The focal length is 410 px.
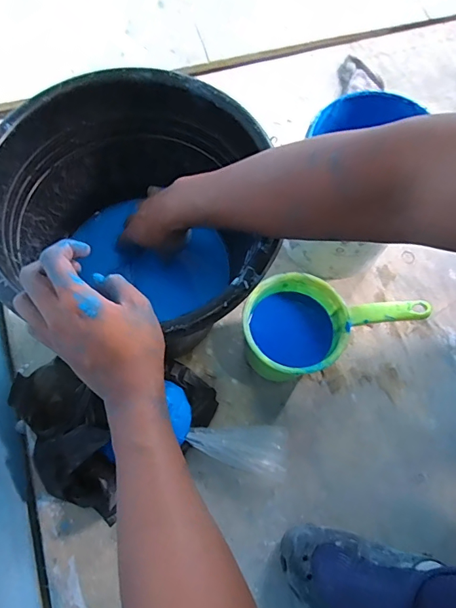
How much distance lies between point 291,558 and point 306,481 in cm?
10.8

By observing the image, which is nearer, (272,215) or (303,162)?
(303,162)

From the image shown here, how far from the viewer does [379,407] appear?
0.627m

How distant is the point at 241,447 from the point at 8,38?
87.4cm

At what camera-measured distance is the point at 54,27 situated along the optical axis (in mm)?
852

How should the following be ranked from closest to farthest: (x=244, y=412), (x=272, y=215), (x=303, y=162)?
(x=303, y=162)
(x=272, y=215)
(x=244, y=412)

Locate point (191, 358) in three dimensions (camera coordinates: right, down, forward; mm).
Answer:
(-59, 89, 635)

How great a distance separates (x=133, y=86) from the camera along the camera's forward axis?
0.502m

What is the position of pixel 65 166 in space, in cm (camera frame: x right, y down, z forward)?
(-21.3, -17.3, 54.8)

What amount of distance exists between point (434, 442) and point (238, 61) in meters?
0.758

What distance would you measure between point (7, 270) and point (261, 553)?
474 millimetres

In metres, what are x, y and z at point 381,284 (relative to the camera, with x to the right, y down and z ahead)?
(0.243, -0.023, 0.705)

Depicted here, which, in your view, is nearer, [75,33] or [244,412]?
[244,412]

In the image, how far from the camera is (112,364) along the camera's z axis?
1.016 ft

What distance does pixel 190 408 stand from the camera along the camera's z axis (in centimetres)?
55.6

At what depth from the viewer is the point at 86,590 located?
18.99 inches

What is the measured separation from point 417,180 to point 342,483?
0.435 m

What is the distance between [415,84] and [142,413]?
0.844m

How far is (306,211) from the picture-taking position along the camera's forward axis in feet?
1.192

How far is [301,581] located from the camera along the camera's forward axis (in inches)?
19.25

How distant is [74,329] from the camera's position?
1.022 ft

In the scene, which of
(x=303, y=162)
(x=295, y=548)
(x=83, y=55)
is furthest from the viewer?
(x=83, y=55)

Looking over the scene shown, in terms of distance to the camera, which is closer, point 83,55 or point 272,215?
point 272,215
